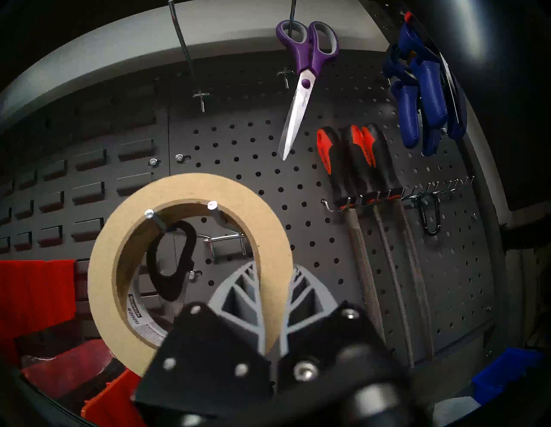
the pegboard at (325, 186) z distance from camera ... 10.7 inches
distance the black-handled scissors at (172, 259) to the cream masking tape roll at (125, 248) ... 5.7 inches
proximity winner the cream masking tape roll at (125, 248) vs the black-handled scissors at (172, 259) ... The cream masking tape roll
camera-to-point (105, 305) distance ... 3.8 inches
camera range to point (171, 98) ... 11.4 inches
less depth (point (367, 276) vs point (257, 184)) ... Point (367, 276)
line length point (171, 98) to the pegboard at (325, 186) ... 10.2 inches
